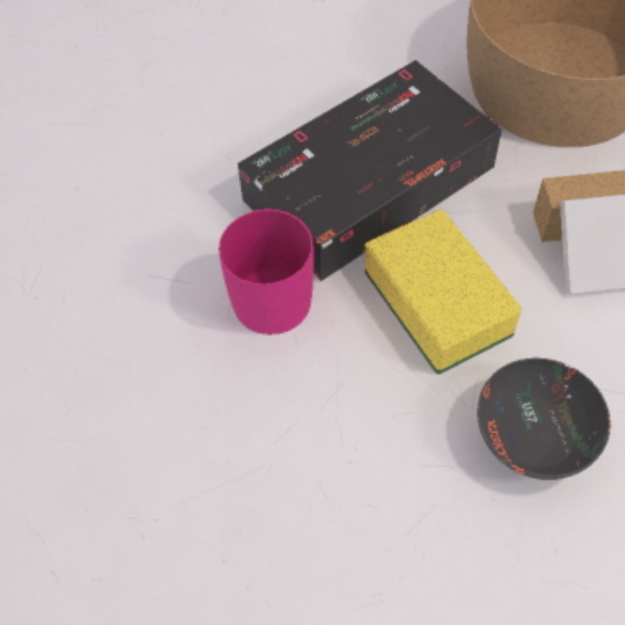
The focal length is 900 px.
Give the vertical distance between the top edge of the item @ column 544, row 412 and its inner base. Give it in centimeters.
2.7
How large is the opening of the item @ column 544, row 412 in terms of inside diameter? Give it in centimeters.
8.7
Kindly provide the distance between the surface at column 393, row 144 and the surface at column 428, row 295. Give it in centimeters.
14.3
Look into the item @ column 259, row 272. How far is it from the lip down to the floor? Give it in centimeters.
6.8
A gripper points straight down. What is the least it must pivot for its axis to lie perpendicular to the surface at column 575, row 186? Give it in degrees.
0
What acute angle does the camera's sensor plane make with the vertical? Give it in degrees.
57
